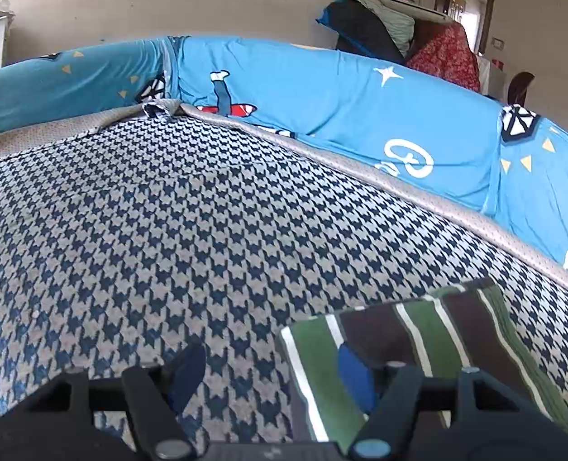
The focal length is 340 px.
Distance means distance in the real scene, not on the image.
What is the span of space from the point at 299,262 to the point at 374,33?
1.85 meters

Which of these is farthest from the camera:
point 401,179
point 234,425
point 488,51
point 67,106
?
point 488,51

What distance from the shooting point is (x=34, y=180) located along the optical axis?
14.90 inches

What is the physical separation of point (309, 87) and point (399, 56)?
60.69 inches

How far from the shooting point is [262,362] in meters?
0.22

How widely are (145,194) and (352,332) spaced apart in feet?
0.98

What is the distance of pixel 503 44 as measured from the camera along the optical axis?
304.7cm

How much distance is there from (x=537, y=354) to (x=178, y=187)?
43.8 centimetres

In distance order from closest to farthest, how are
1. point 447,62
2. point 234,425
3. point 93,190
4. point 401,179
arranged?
point 234,425 < point 93,190 < point 401,179 < point 447,62

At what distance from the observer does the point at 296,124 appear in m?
0.56

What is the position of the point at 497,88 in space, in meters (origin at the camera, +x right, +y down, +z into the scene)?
(1.464, -1.028, 1.844)

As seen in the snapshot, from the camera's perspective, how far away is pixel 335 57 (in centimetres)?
51.1

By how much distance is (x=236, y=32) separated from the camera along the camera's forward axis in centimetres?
159.6

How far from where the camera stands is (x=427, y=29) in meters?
1.52

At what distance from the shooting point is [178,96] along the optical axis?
708 millimetres

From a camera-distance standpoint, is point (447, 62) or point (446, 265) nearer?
point (446, 265)

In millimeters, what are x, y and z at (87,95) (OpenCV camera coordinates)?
(-393, -289, 564)

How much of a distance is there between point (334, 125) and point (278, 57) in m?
0.18

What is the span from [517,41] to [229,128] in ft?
14.10

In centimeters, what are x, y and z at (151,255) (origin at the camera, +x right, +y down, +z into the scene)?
(-12.2, 2.2, 29.5)

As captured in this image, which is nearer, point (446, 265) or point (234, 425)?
point (234, 425)

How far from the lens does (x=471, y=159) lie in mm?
411

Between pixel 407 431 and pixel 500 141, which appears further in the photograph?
pixel 500 141
